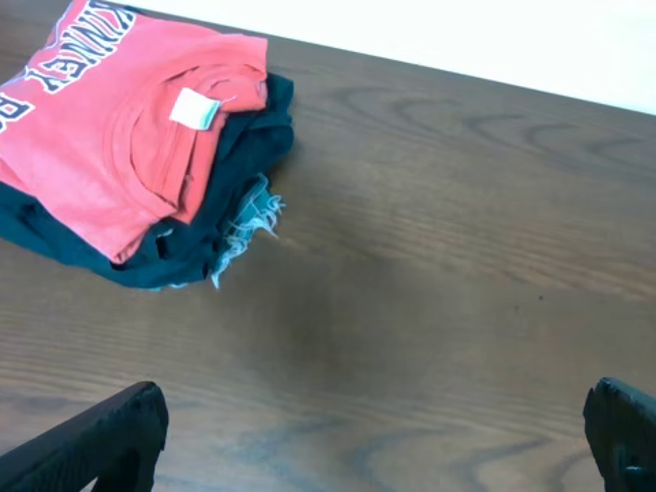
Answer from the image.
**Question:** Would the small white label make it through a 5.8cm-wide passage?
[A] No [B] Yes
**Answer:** B

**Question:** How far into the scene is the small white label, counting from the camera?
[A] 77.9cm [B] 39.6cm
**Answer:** B

